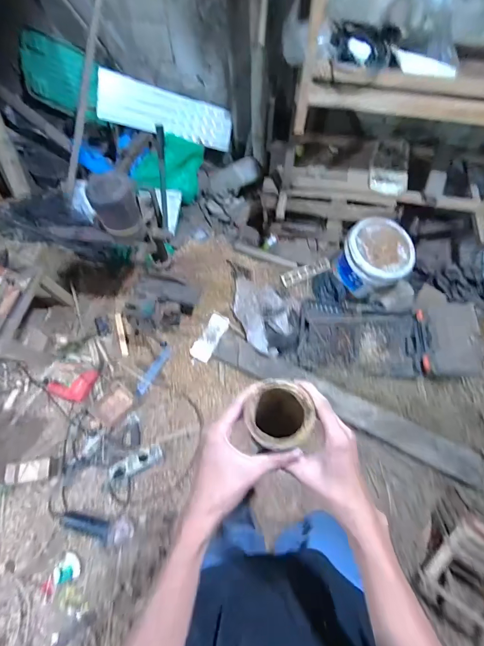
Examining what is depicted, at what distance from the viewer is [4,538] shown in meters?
1.325

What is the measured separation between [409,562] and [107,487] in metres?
1.191

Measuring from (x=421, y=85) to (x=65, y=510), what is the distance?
193.9 centimetres

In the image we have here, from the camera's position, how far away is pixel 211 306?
1.594 m

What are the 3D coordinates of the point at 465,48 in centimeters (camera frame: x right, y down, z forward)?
(86.1, -106.1, 117.0)

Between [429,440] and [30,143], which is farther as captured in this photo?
[30,143]

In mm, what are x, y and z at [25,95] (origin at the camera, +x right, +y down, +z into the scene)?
(-1215, -1289, 1871)

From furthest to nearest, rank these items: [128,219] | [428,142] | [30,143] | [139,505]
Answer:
[30,143]
[428,142]
[139,505]
[128,219]

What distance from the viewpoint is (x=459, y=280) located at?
1.620 metres

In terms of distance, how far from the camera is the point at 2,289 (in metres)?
1.323

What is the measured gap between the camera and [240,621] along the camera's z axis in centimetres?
46.4

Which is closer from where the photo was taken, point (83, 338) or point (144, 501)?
point (144, 501)

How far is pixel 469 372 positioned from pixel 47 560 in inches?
71.80

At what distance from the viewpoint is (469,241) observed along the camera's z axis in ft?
5.261

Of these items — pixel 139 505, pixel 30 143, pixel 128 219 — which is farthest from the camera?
pixel 30 143

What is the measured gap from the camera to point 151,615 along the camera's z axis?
35.0 cm

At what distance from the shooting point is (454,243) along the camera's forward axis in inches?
64.50

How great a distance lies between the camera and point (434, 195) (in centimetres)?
138.9

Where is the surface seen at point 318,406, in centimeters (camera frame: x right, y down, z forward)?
(8.9, 9.4, 39.3)

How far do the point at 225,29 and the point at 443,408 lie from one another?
2014 mm

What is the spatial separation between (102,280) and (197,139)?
0.888 m

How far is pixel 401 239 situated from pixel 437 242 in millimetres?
398

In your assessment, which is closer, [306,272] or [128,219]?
[128,219]
